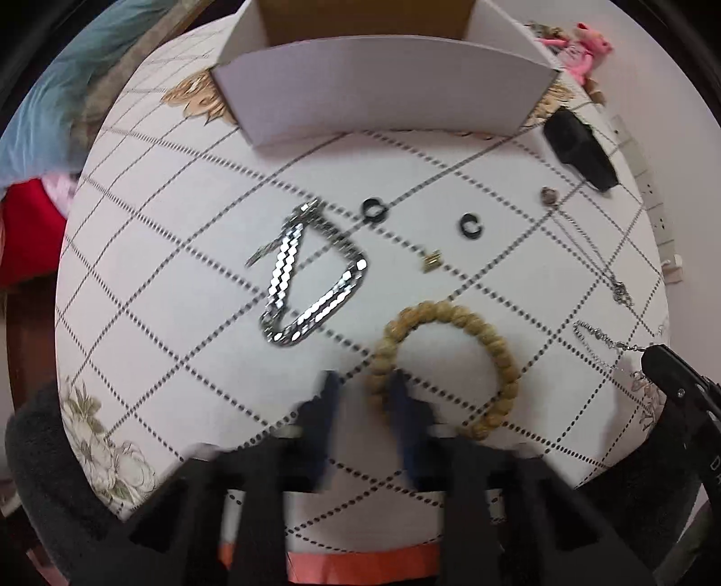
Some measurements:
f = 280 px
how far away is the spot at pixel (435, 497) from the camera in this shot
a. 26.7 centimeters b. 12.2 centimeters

b

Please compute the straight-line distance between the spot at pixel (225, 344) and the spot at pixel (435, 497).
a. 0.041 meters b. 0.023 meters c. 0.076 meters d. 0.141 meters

d

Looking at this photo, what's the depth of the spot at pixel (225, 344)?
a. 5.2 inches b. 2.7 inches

a

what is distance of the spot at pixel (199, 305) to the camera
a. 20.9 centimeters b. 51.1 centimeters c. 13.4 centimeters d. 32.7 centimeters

c

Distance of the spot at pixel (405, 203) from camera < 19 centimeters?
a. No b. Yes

b

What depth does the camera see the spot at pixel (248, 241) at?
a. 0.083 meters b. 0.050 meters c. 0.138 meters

c

